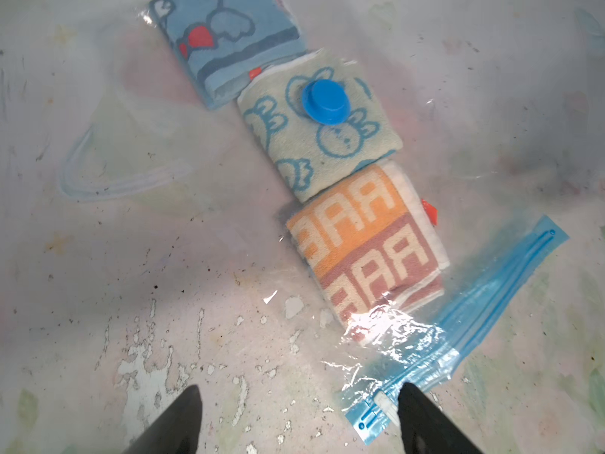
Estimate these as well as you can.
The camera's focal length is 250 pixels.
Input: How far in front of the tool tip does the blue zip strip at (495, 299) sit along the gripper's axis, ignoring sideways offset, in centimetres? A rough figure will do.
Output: 17 centimetres
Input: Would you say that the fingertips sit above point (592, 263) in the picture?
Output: no
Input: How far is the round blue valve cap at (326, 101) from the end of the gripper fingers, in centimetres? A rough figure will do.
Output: 25 centimetres
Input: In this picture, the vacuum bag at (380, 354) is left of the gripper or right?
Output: right
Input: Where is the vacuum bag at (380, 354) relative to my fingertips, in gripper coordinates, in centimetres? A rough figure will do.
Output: 8 centimetres to the right, 13 centimetres down, 12 centimetres forward
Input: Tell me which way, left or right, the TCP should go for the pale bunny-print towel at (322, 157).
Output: right
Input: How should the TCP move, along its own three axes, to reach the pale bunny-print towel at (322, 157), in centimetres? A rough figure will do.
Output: 2 centimetres to the right, 4 centimetres up, 21 centimetres forward
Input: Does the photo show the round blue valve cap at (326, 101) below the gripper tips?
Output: no
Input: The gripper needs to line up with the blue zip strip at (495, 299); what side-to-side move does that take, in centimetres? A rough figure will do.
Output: 22 centimetres to the right
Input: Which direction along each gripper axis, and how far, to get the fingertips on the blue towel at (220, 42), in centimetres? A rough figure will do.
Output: 9 centimetres to the left, 15 centimetres up, 29 centimetres forward
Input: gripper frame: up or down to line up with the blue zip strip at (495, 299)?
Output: down
